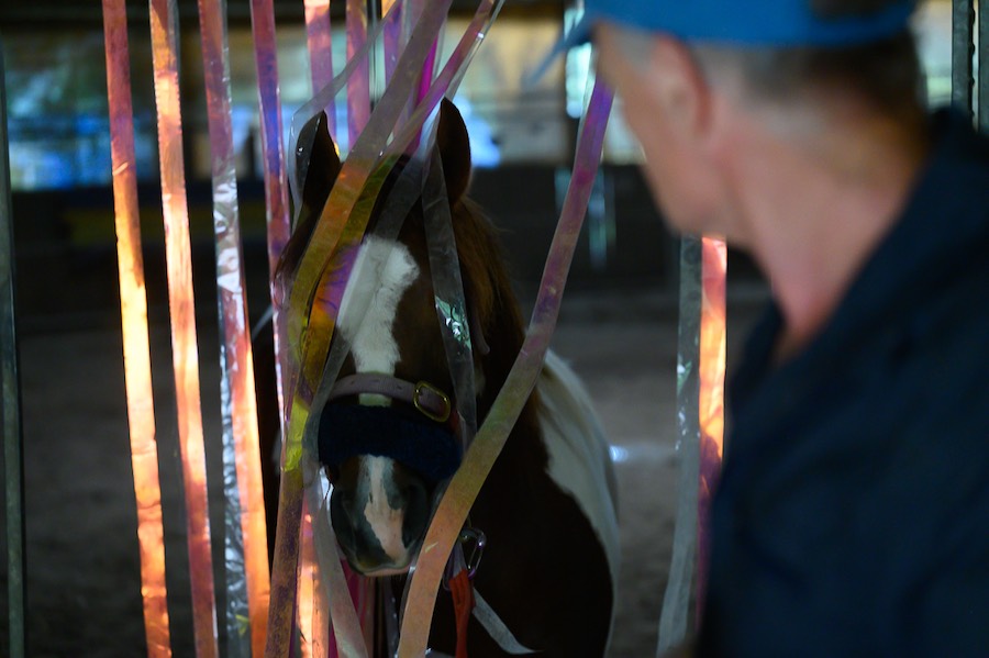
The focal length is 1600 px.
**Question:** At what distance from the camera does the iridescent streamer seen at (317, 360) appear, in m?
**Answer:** It's 2.02 m away.

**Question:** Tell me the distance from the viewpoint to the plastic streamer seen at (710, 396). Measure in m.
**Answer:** The depth is 2.22 m.

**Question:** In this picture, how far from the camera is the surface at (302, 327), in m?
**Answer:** Looks like 2.03 m.

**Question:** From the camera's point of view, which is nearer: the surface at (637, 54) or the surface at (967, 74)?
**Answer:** The surface at (637, 54) is in front.

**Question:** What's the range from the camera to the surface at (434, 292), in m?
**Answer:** Depth: 2.02 m.

